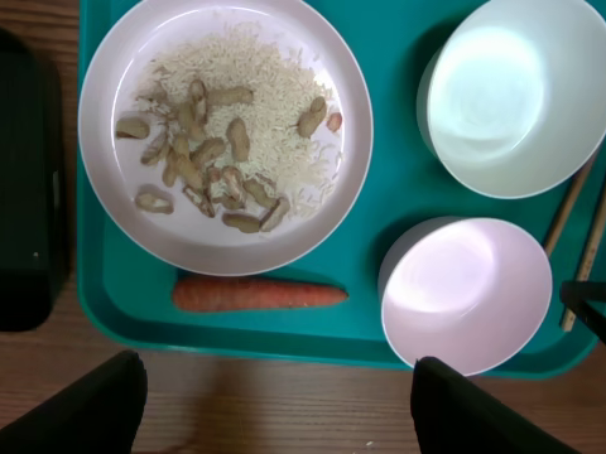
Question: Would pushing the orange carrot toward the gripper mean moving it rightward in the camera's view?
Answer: Yes.

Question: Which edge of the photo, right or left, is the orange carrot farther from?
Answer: Right.

